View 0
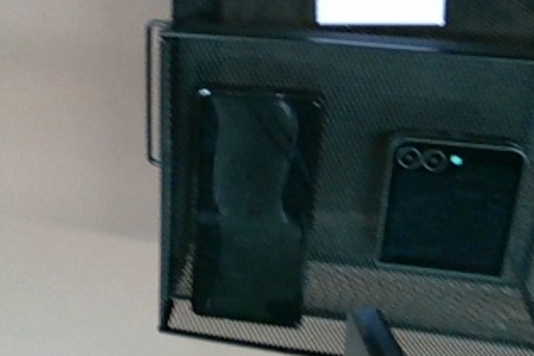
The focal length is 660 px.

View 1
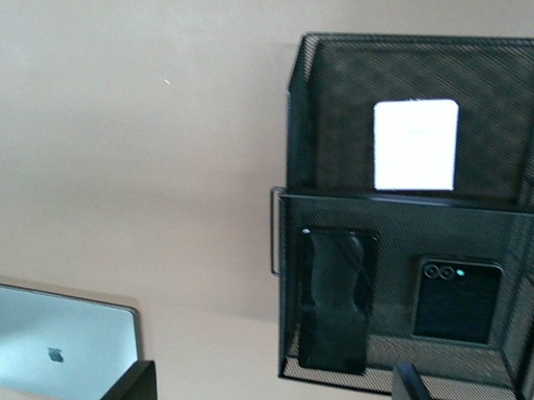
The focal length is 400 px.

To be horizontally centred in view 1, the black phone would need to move left.
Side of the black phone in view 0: right.
